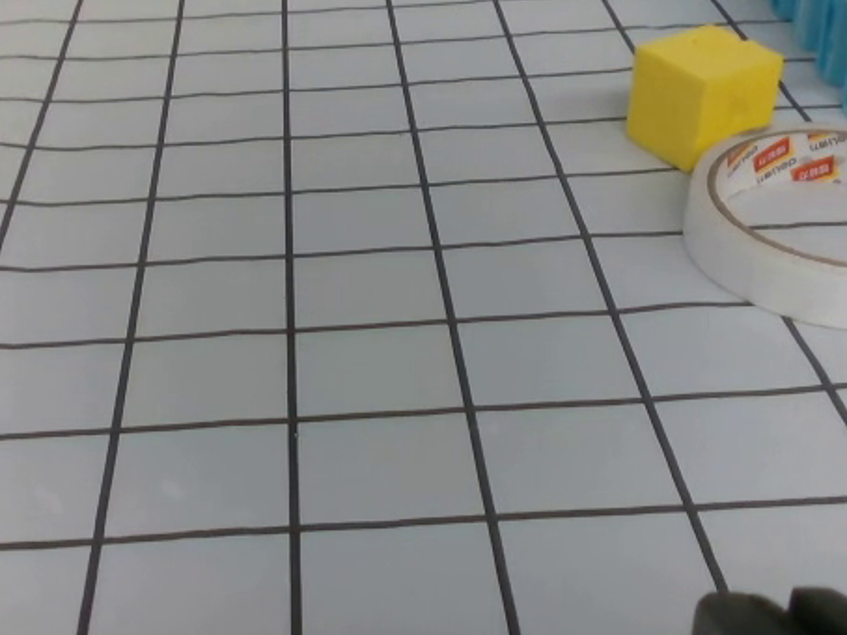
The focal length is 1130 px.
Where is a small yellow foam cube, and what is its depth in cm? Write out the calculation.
Location: (706, 84)
Endpoints: (686, 171), (715, 26)
Size in pixels = sqrt((715 - 686)^2 + (171 - 26)^2) = 148 px
Actual size ≈ 5.6 cm
Distance = focal length * actual size / size in pixels = 1130 * 5.6 / 148 = 42.8 cm
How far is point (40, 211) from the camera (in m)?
0.419
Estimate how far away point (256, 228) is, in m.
0.404
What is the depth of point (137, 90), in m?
0.498
